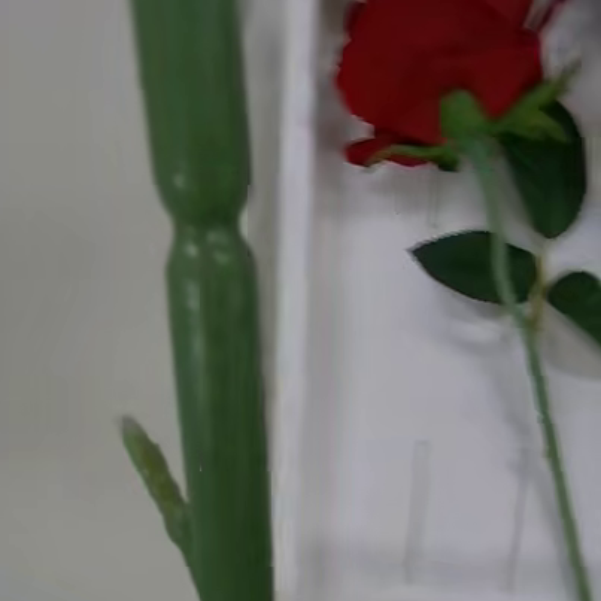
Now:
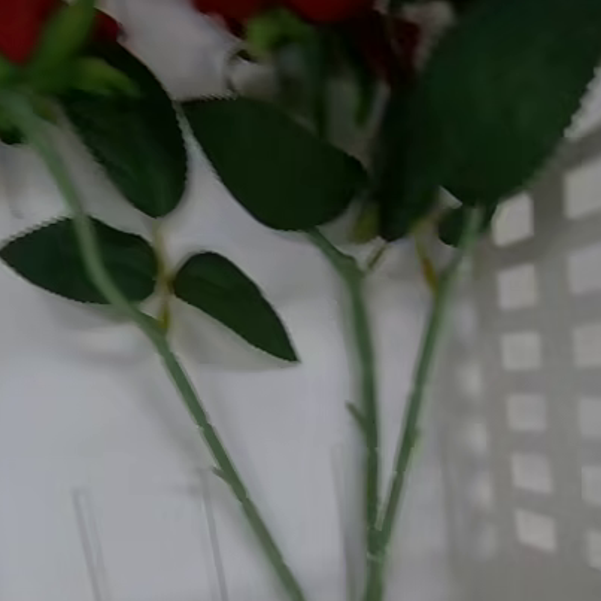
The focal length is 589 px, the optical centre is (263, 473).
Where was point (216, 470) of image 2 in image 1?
[544, 455]
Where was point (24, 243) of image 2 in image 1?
[434, 247]
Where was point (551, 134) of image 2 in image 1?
out of view
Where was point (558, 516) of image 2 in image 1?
out of view
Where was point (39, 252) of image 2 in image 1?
[446, 255]
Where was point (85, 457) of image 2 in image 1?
[434, 419]
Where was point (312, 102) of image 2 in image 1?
out of view
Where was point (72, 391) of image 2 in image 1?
[438, 366]
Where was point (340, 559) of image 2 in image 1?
out of view
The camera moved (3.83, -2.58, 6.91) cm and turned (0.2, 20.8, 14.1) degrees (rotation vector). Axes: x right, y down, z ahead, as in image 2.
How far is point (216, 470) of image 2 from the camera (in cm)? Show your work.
Match in image 1: (544, 455)
Lens distortion: small
Without the rotation = (544, 455) rotated by (-0.2, -20.8, -14.1) degrees = (302, 422)
Shift in x = 302 - 216 = 86 px
Pixels from centre = 302 - 263 = 39 px
Depth = (focal length * move right - pixels from centre * move ahead) / shift = (589 * 3.83 - 39 * 6.91) / 86 = (2255.87 - 269.49) / 86 = 1986.38 / 86 = 23.1 cm
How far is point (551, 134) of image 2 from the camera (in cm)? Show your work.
Match in image 1: out of view, so can't triangulate
Depth: about 15.6 cm
